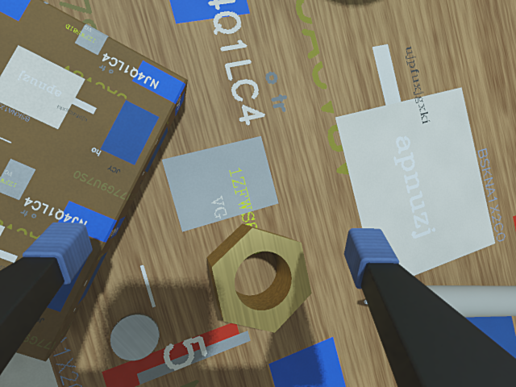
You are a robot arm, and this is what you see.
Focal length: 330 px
Say whether the arm needs to shift left or right to align with the marker near (479,299).
Answer:
right
what depth is the marker near (479,299) at
Give it in centimeters. A rough figure will do.
Answer:
17
Sideways move to line up with the coin near (135,336), please. Give it in centimeters. A rough figure will do.
Answer:
left by 4
I need the distance between the fingertips and the nut near (272,298). Give it in centimeters. A rough figure will do.
Answer:
6
Relative to the gripper's current aim, how far over and up or down is the spot at (481,22) (centimeters)? A rough figure will do.
Answer:
right by 14, up by 5
The spot at (481,22) — how far ahead of the fingertips along the approach axis (centimeters)? A rough figure will do.
Answer:
13
What is the forward (approach-axis) distance from the jaw tips to the spot at (6,64) (centimeters)? A rough figure will do.
Answer:
4
Relative to my fingertips, how far to the side is the spot at (6,64) (centimeters)? A rough figure will do.
Answer:
left by 7
